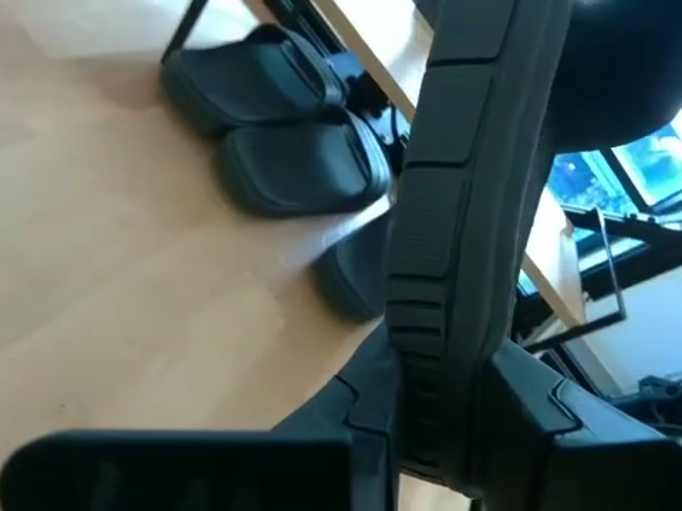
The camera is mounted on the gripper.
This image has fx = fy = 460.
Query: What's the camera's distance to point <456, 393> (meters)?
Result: 0.080 meters.
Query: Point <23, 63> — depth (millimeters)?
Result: 303 millimeters.
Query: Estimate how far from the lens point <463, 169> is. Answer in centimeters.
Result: 8.3 centimeters.
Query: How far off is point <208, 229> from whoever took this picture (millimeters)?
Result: 342 millimeters.
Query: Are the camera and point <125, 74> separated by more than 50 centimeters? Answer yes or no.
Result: No.
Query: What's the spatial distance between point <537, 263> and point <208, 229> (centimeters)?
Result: 26.0 centimeters.
